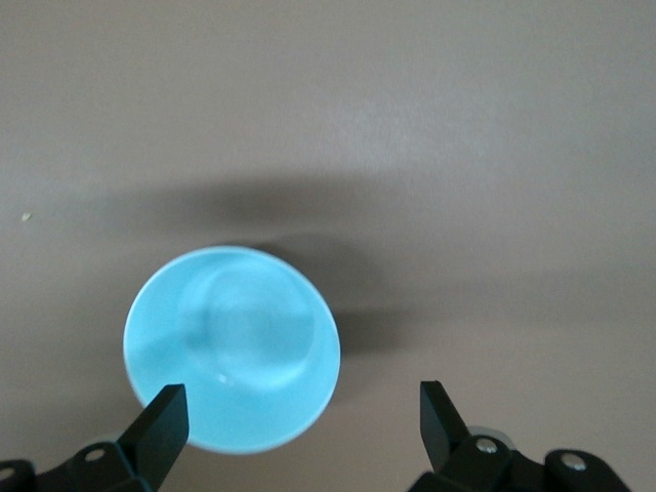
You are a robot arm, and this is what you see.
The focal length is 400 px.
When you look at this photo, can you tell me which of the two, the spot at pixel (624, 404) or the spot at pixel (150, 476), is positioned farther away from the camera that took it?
The spot at pixel (624, 404)
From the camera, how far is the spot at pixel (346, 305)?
Around 10.1 in
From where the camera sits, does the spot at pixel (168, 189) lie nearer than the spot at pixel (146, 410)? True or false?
False
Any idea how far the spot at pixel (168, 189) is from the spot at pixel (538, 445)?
Around 11.7 in
